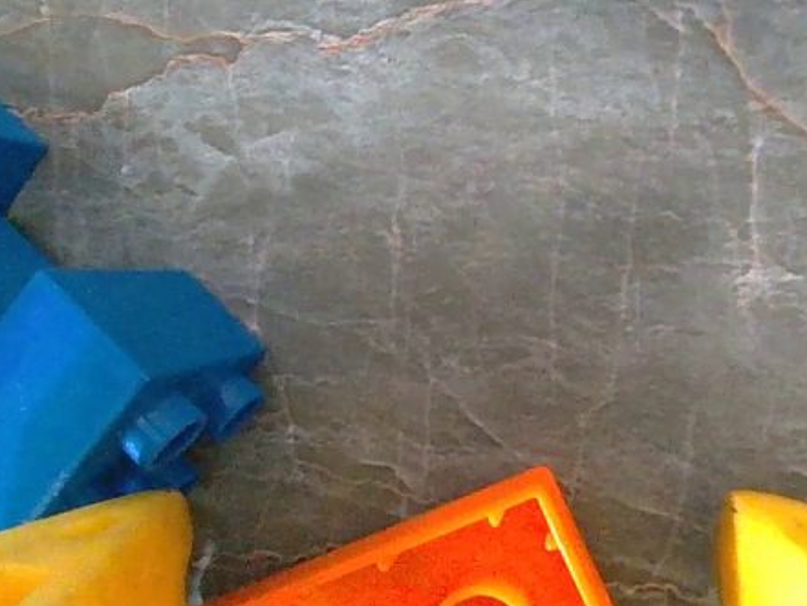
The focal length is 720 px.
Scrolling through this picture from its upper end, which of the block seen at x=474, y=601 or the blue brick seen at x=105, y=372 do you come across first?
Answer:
the blue brick
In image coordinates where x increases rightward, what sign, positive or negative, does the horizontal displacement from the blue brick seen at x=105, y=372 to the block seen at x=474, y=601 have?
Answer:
positive
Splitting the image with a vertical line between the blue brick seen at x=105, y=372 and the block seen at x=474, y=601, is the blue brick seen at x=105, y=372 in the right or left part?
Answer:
left
